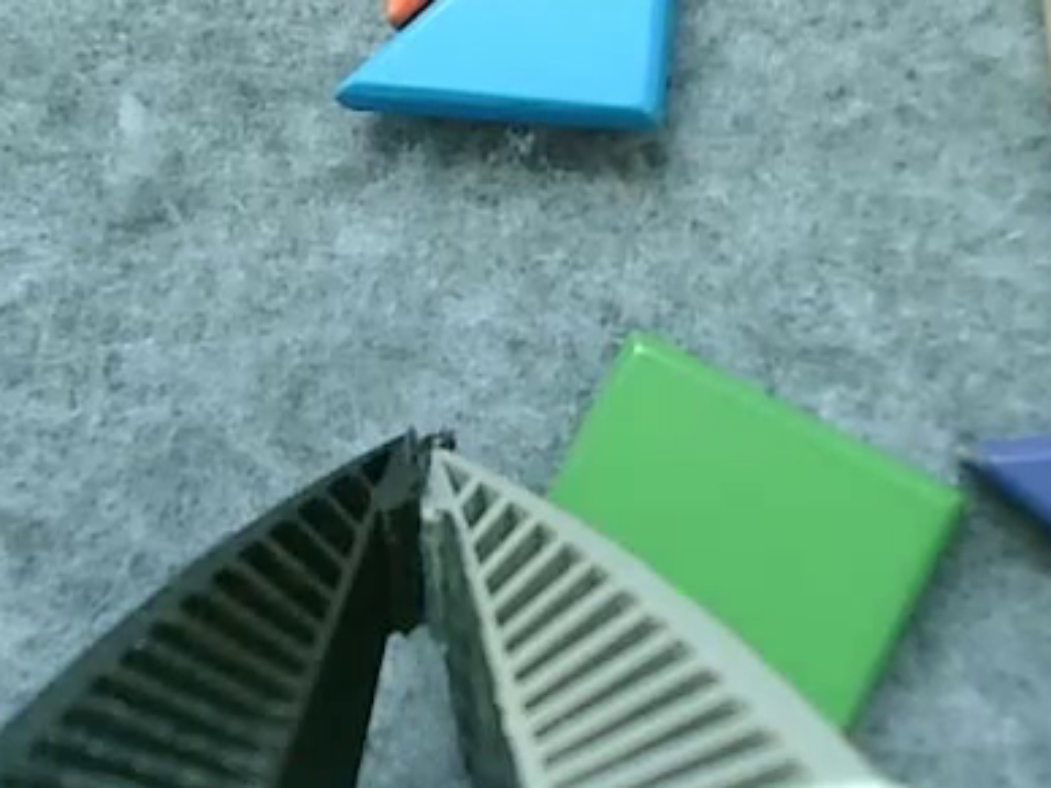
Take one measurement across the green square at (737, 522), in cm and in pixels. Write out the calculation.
Actual size ~ 3.5 cm
Opposite edges: (577, 439), (906, 610)
Size in the image = sqrt((906 - 577)**2 + (610 - 439)**2) = 371 px
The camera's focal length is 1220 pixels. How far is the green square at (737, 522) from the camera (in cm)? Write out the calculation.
Distance = focal length * actual size / size in the image = 1220 * 3.5 / 371 = 11.5 cm
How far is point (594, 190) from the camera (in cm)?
13.2
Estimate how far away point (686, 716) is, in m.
0.087
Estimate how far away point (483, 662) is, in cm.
9.6
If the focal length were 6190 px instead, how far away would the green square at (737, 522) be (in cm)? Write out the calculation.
Distance = focal length * actual size / size in the image = 6190 * 3.5 / 371 = 58.4 cm
